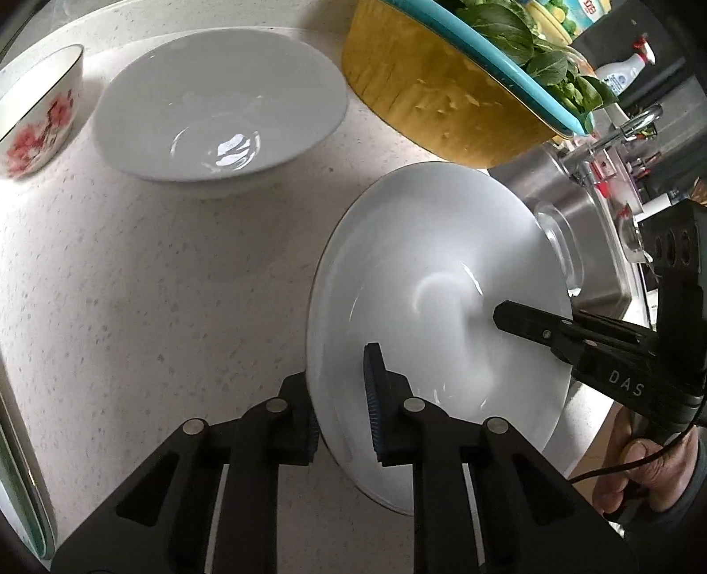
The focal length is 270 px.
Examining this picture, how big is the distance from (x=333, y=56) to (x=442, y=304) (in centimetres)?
25.8

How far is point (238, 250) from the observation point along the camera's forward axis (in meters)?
0.13

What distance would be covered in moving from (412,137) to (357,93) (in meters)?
0.06

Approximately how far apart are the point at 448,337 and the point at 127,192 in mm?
203

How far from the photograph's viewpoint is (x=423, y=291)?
0.504 feet

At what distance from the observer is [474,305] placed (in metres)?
0.17

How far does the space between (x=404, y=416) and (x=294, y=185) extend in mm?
132

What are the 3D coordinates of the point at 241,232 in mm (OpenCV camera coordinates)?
(-56, -28, 130)

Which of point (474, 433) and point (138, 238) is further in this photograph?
point (138, 238)

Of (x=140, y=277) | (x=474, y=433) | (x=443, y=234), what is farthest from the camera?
(x=443, y=234)

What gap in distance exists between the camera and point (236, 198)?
5.25 inches

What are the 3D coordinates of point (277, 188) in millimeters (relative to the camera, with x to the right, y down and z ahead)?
(-42, -55, 144)

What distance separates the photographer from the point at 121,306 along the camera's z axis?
0.314ft

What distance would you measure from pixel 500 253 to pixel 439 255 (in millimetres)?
44

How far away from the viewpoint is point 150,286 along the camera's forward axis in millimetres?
104

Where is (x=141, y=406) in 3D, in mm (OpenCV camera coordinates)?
(-97, 55, 90)

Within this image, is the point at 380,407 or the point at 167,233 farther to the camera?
the point at 167,233

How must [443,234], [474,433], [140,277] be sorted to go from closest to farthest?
[474,433] < [140,277] < [443,234]

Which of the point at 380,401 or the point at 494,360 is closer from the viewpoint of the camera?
the point at 380,401

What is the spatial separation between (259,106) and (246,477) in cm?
17.9

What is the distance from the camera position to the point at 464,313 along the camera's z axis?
16.4 cm

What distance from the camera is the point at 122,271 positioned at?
9.9cm

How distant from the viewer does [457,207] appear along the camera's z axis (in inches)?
5.57
